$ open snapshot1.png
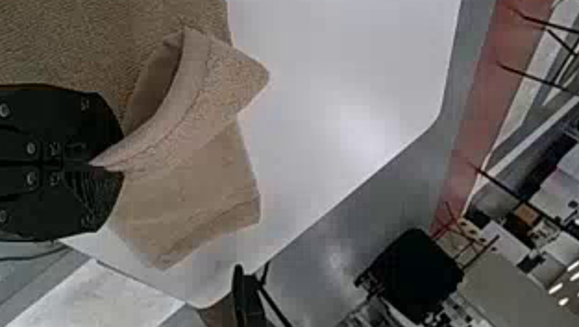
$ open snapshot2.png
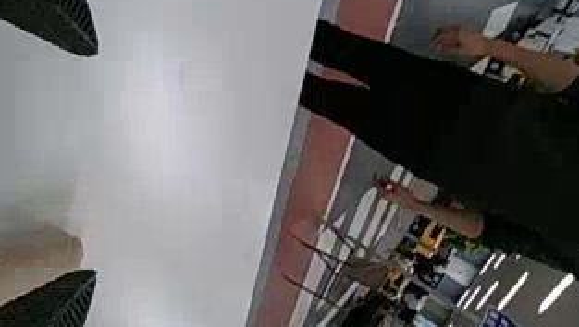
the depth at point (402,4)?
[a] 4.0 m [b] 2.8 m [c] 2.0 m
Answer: b
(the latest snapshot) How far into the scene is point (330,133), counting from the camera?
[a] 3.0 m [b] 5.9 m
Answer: a
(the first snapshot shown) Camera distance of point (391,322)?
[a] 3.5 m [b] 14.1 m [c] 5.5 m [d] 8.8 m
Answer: c
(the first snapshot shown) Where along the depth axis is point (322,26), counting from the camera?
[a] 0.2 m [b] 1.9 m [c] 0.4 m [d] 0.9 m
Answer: c
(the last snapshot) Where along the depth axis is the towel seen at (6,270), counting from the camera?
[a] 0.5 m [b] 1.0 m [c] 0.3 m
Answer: c
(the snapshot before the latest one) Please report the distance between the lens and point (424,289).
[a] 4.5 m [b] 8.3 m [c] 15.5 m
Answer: a
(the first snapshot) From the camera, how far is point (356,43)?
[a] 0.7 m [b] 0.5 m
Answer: b
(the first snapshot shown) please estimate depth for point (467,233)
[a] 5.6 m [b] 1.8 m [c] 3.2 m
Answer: a
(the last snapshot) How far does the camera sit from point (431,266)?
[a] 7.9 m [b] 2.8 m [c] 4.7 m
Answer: a
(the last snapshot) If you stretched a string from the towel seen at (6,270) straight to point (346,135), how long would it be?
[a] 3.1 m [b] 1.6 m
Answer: a
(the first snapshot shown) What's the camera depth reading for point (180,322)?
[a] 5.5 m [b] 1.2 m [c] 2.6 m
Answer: c
